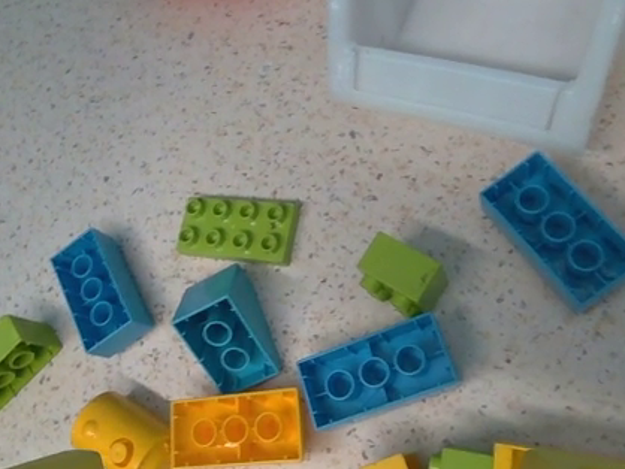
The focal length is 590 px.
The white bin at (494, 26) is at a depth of 30.4 centimeters.
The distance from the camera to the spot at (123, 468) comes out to 26.1 centimeters.
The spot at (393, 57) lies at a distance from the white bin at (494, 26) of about 7.3 centimeters.
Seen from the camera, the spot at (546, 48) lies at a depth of 29.1 centimeters.
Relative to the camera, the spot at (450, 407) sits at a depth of 25.3 centimeters.
